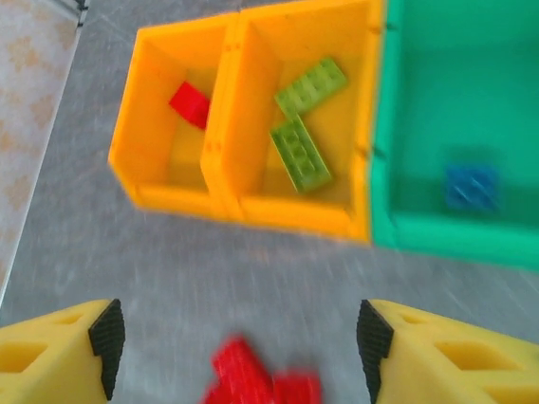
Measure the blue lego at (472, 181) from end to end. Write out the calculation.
Physical size ~ 3.2 cm
Opposite edges: (472, 165), (472, 211)
Size in pixels = 211 - 165 = 46 px
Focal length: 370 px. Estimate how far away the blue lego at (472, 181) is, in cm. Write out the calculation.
Depth = focal length * physical size / size in pixels = 370 * 3.2 / 46 = 25.7 cm
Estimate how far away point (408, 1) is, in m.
0.256
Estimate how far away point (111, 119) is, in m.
0.490
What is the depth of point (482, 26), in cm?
26.4
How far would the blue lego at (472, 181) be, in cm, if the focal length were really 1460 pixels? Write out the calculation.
Depth = focal length * physical size / size in pixels = 1460 * 3.2 / 46 = 101.6 cm
